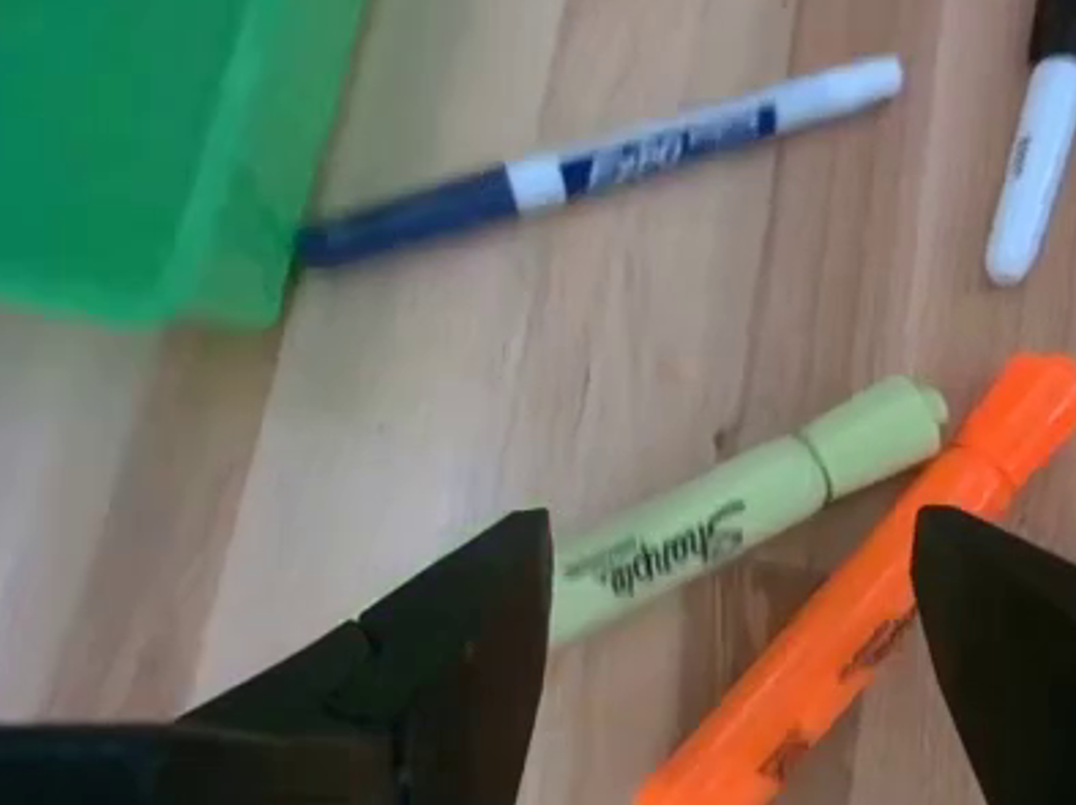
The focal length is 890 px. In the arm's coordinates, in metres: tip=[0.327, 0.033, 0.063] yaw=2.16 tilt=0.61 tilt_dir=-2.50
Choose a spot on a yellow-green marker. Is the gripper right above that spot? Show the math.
Yellow-green marker: at (722, 514)
Spot straight below the gripper: (727, 585)
Error right in the picture ≈ -0.002 m
Error up in the picture ≈ 0.012 m
Picture right, in the arm's axes = (cos(yaw), sin(yaw)) = (cos(2.16), sin(2.16)) = (-0.556, 0.831)
Picture up, in the arm's axes = (-sin(yaw), cos(yaw)) = (-0.831, -0.556)
Move = error right × picture right + error up × picture up = -0.002 × (-0.556, 0.831) + 0.012 × (-0.831, -0.556) = (-0.009, -0.008) m
New position = tip + move = (0.327, 0.033) + (-0.009, -0.008) = (0.318, 0.025) m
Distance to move = √((-0.009)² + (-0.008)²) = 0.012 m
Lined up (within 0.02 m)? 0.012 < 0.02, so yes
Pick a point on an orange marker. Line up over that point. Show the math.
Orange marker: at (858, 615)
Spot straight below the gripper: (727, 585)
Error right in the picture ≈ 0.023 m
Error up in the picture ≈ -0.007 m
Picture right, in the arm's axes = (cos(yaw), sin(yaw)) = (cos(2.16), sin(2.16)) = (-0.556, 0.831)
Picture up, in the arm's axes = (-sin(yaw), cos(yaw)) = (-0.831, -0.556)
Move = error right × picture right + error up × picture up = 0.023 × (-0.556, 0.831) + (-0.007) × (-0.831, -0.556) = (-0.007, 0.023) m
New position = tip + move = (0.327, 0.033) + (-0.007, 0.023) = (0.320, 0.056) m
Distance to move = √((-0.007)² + 0.023²) = 0.024 m
Already lined up (within 0.02 m)? 0.024 ≥ 0.02, so no
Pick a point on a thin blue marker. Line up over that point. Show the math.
Thin blue marker: at (599, 159)
Spot straight below the gripper: (727, 585)
Error right in the picture ≈ -0.025 m
Error up in the picture ≈ 0.088 m
Picture right, in the arm's axes = (cos(yaw), sin(yaw)) = (cos(2.16), sin(2.16)) = (-0.556, 0.831)
Picture up, in the arm's axes = (-sin(yaw), cos(yaw)) = (-0.831, -0.556)
Move = error right × picture right + error up × picture up = -0.025 × (-0.556, 0.831) + 0.088 × (-0.831, -0.556) = (-0.059, -0.070) m
New position = tip + move = (0.327, 0.033) + (-0.059, -0.070) = (0.268, -0.037) m
Distance to move = √((-0.059)² + (-0.070)²) = 0.092 m
Already lined up (within 0.02 m)? 0.092 ≥ 0.02, so no
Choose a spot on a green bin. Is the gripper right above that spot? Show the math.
Green bin: at (83, 102)
Spot straight below the gripper: (727, 585)
Error right in the picture ≈ -0.142 m
Error up in the picture ≈ 0.106 m
Picture right, in the arm's axes = (cos(yaw), sin(yaw)) = (cos(2.16), sin(2.16)) = (-0.556, 0.831)
Picture up, in the arm's axes = (-sin(yaw), cos(yaw)) = (-0.831, -0.556)
Move = error right × picture right + error up × picture up = -0.142 × (-0.556, 0.831) + 0.106 × (-0.831, -0.556) = (-0.009, -0.177) m
New position = tip + move = (0.327, 0.033) + (-0.009, -0.177) = (0.318, -0.144) m
Distance to move = √((-0.009)² + (-0.177)²) = 0.177 m
Lined up (within 0.02 m)? 0.177 ≥ 0.02, so no
